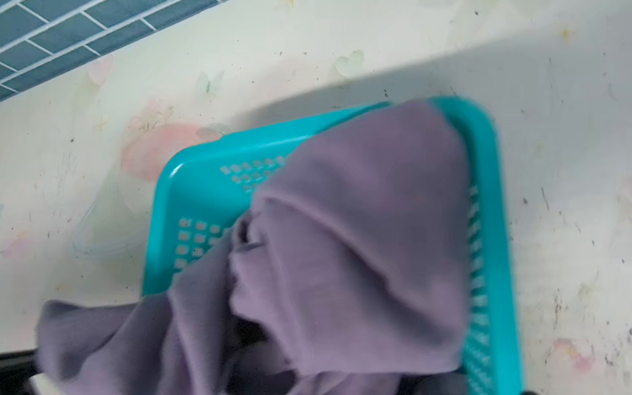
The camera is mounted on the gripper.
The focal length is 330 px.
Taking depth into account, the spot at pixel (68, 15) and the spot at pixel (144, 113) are 21.2 centimetres apart.
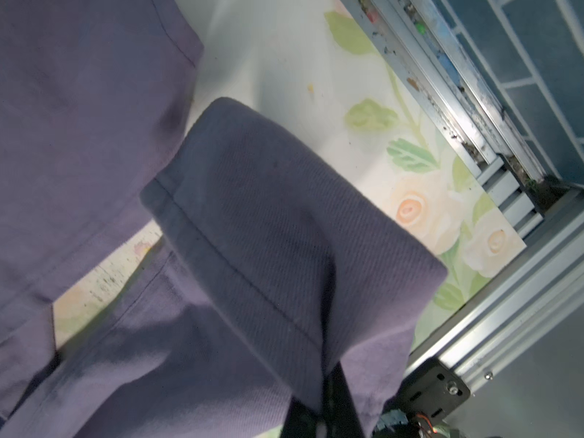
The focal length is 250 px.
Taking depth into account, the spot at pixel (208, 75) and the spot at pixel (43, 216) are 15.7 centimetres apart.
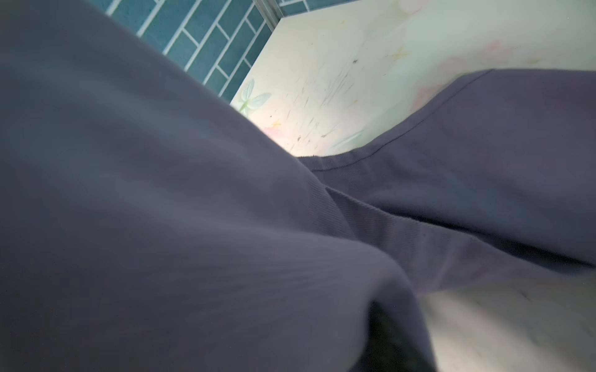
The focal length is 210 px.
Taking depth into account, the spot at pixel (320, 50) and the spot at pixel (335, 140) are 19.0 centimetres apart.
